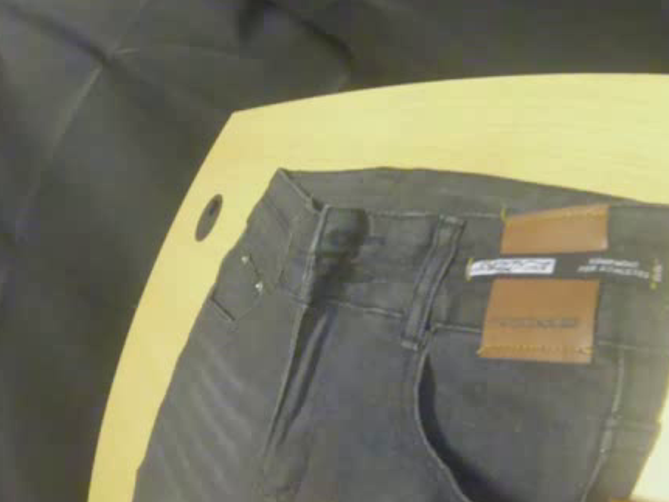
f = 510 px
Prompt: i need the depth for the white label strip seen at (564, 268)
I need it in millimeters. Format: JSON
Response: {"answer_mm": 139}

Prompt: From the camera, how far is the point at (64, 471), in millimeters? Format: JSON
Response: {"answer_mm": 677}

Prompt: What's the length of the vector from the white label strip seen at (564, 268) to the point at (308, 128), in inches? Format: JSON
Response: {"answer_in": 12.0}

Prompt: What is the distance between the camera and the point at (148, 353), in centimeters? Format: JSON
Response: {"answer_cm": 50.4}

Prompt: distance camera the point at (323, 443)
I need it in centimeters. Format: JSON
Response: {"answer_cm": 19.0}

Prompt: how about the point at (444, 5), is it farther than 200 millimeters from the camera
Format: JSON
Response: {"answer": true}

